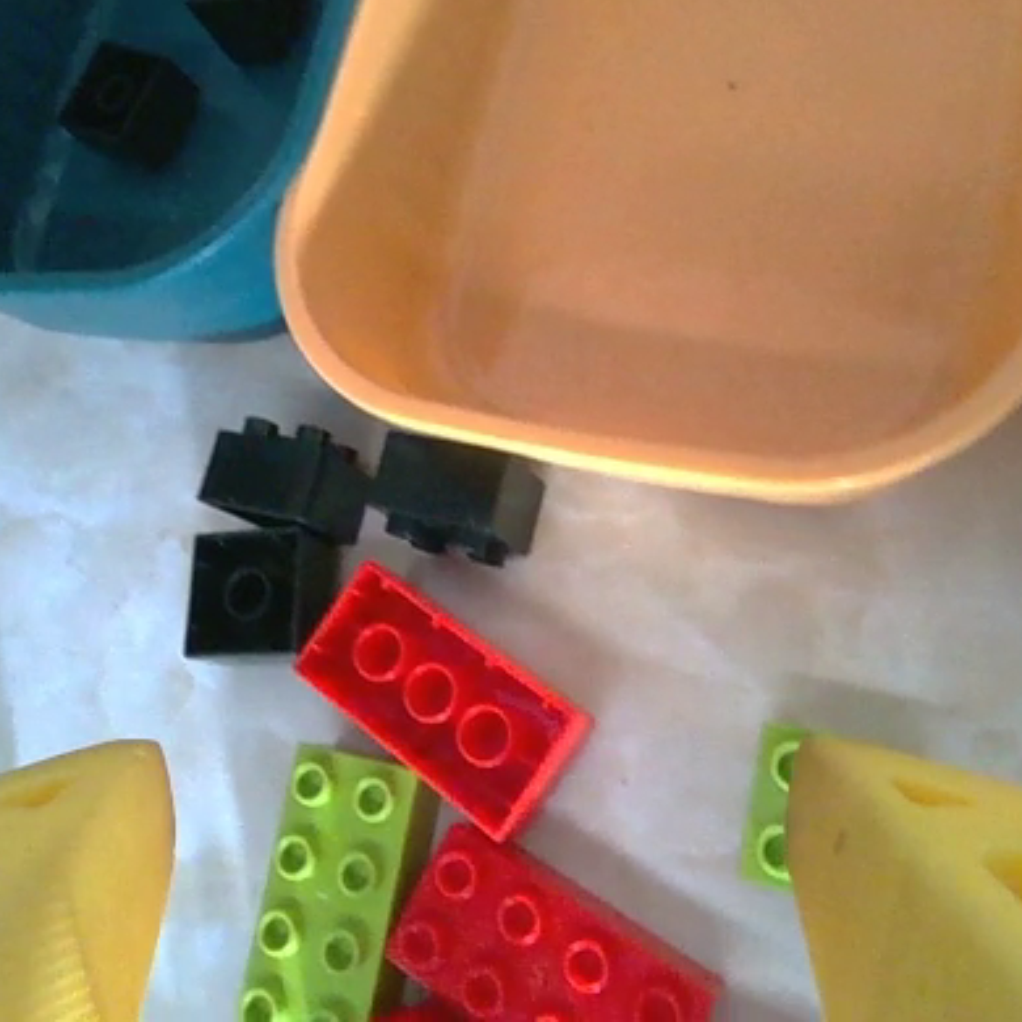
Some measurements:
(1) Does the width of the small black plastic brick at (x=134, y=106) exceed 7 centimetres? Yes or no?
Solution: No
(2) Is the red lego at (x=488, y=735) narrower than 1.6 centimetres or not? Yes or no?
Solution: No
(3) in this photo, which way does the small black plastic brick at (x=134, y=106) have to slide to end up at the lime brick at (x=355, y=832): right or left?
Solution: right
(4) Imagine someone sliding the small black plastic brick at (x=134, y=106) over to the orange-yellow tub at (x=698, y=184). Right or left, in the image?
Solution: right
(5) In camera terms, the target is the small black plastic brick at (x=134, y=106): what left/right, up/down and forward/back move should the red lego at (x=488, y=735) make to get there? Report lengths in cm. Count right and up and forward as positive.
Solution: -11.0, 16.7, 9.5
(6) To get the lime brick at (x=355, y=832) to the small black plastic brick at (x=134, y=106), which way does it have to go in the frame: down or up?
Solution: up
